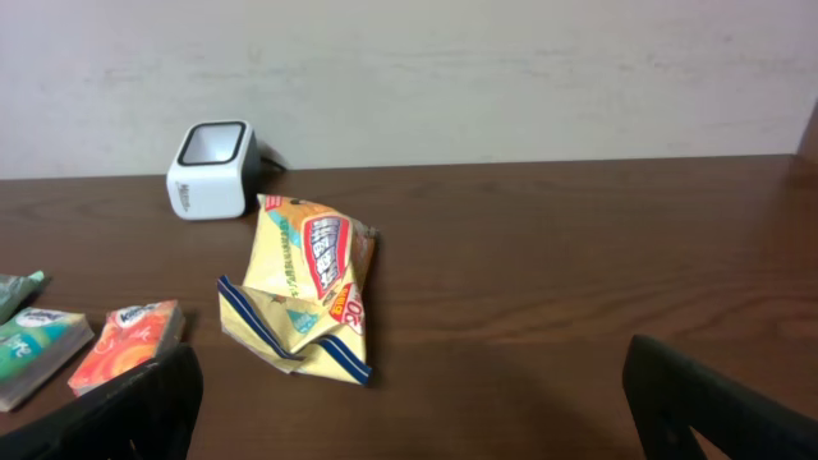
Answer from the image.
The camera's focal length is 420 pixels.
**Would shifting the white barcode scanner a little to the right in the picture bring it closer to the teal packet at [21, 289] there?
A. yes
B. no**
B. no

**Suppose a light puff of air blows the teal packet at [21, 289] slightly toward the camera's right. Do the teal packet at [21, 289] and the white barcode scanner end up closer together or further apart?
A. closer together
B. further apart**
A. closer together

